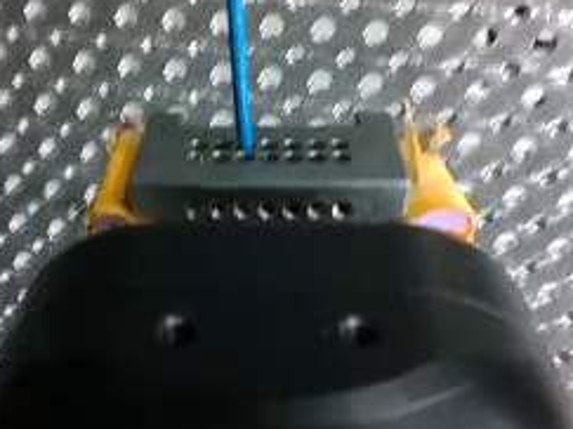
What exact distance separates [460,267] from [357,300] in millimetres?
15

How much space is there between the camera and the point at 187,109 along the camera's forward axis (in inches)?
11.69

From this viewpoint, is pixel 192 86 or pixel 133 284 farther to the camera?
pixel 192 86

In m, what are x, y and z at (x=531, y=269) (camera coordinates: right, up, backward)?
(0.101, -0.023, -0.299)

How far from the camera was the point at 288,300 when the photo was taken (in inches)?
2.92

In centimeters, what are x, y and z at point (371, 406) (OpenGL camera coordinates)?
(0.8, -1.7, -6.4)

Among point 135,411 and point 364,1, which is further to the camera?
point 364,1

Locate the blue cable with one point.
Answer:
(234, 41)

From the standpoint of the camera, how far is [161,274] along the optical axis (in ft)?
0.254

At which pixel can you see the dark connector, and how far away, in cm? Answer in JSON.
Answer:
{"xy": [267, 175], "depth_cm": 11.3}

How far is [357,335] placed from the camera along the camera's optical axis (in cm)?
7.2

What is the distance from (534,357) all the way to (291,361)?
26mm

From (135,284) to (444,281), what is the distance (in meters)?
0.034

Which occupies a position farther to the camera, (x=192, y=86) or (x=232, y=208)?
(x=192, y=86)

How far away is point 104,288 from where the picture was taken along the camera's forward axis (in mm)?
76

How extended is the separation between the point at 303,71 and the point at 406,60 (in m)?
0.040

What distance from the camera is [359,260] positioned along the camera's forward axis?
0.080 m

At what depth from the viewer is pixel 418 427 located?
0.064 meters

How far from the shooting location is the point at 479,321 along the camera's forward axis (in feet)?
0.243
